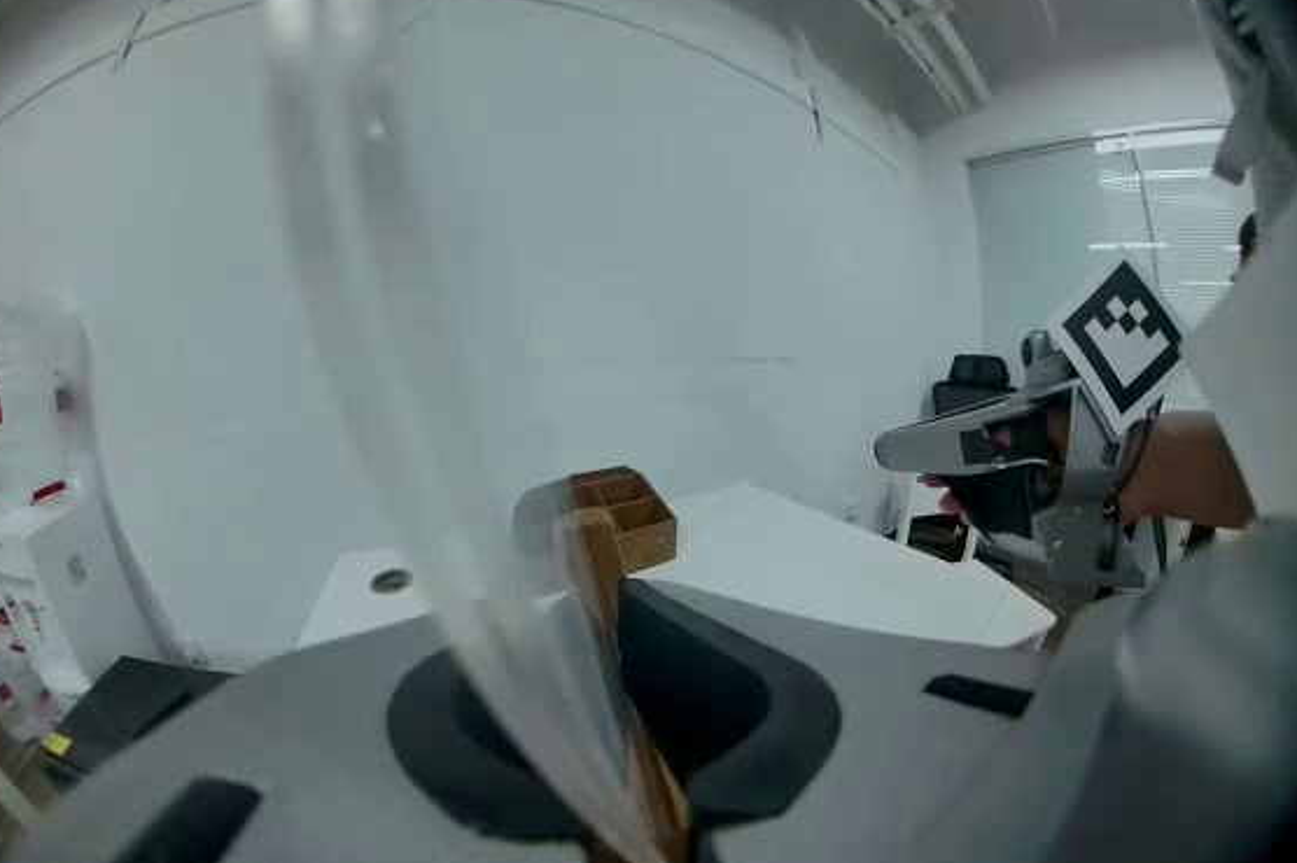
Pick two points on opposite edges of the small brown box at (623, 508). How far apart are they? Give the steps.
True size ≈ 19.1 cm
Edges: (595, 471), (664, 562)
Size in pixels = √((664 − 595)² + (562 − 471)²) = 114 px
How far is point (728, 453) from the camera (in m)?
1.086
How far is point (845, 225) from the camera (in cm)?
124.1
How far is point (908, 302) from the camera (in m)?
1.535
